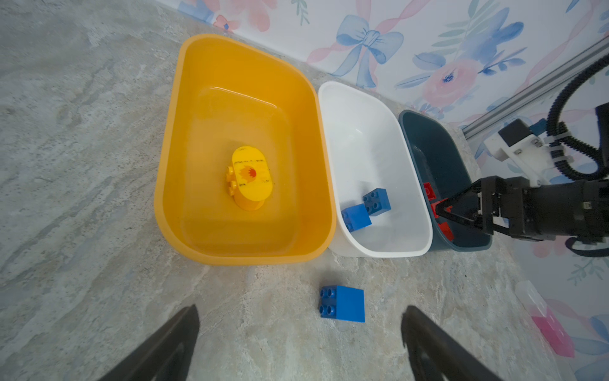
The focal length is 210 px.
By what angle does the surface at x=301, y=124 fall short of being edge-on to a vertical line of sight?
6 deg.
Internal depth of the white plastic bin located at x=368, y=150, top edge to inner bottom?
6.3 cm.
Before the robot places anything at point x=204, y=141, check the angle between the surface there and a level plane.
3 deg.
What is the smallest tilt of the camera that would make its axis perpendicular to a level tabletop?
38 deg.
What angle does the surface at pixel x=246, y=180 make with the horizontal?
2 deg.
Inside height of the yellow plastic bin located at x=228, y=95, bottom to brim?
6.4 cm.
